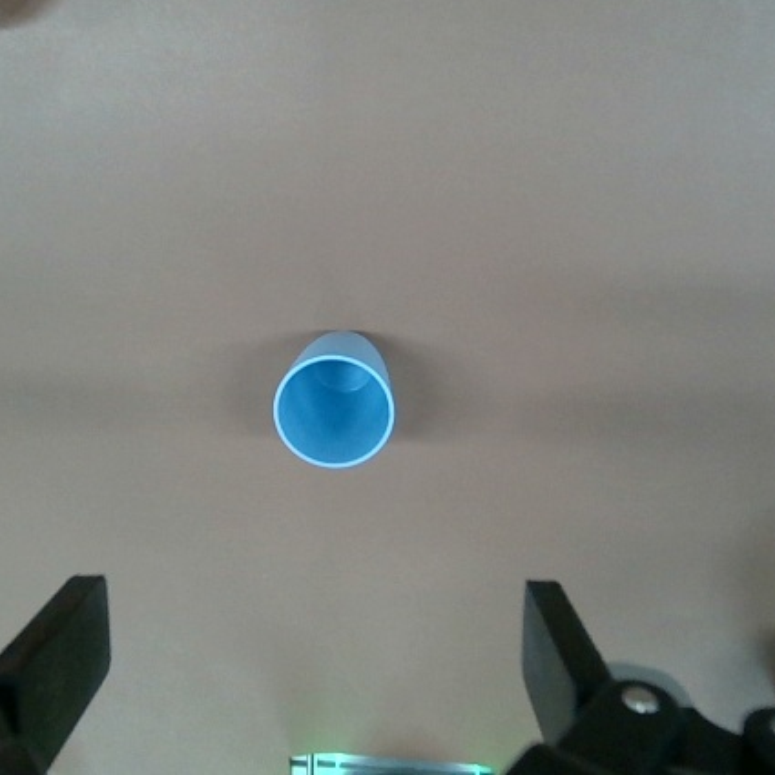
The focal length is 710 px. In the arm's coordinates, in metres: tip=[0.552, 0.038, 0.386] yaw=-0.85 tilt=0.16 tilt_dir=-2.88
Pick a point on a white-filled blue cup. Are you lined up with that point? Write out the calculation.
White-filled blue cup: pixel (334, 396)
Spot straight below the gripper: (386, 285)
Offset right in the picture ≈ -0.040 m
Offset up in the picture ≈ -0.088 m
Picture right, in the arm's axes = (cos(yaw), sin(yaw)) = (cos(-0.85), sin(-0.85)) = (0.660, -0.751)
Picture up, in the arm's axes = (-sin(yaw), cos(yaw)) = (0.751, 0.660)
Move = offset right * picture right + offset up * picture up = -0.040 * (0.660, -0.751) + (-0.088) * (0.751, 0.660) = (-0.092, -0.028) m
Goal = tip + move = (0.552, 0.038) + (-0.092, -0.028) = (0.460, 0.010) m
Length of the move = sqrt((-0.092)^2 + (-0.028)^2) = 0.096 m
Lined up (within 0.02 m)? 0.096 >= 0.02, so no
